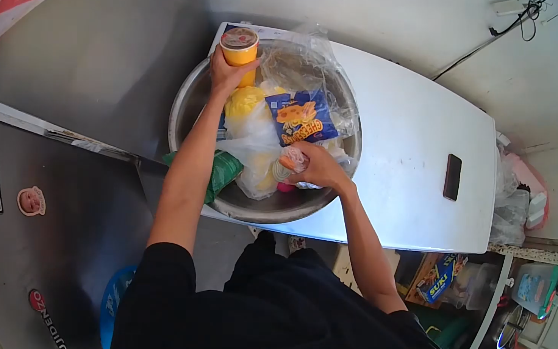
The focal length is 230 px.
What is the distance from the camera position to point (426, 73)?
763mm

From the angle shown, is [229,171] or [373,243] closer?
[373,243]

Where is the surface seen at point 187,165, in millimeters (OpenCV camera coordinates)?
(-149, -16, 360)

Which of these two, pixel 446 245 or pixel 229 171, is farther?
pixel 446 245

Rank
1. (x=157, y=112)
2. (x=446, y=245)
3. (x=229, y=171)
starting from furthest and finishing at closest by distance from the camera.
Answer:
1. (x=446, y=245)
2. (x=157, y=112)
3. (x=229, y=171)

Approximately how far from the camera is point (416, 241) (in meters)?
0.676

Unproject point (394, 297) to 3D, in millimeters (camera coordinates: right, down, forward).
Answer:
(211, 220, 339)

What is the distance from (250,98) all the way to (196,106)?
0.147 m

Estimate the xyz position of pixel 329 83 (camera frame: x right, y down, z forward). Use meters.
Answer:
(0.107, -0.190, 0.451)

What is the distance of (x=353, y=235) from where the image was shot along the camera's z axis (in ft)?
1.375

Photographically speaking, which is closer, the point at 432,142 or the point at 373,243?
the point at 373,243

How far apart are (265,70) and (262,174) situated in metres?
0.249

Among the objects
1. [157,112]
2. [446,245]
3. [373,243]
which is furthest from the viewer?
[446,245]

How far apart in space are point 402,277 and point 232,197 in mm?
1752

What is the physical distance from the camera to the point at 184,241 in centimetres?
27.3

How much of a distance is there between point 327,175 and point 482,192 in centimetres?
80.1

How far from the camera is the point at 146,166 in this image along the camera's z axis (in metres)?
0.575

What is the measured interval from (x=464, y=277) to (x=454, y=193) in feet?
2.629

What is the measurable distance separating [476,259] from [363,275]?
4.097 ft

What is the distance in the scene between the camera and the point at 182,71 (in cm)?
65.0

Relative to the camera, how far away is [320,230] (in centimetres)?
66.1

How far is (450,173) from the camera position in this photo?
0.684 meters

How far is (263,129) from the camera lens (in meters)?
0.523
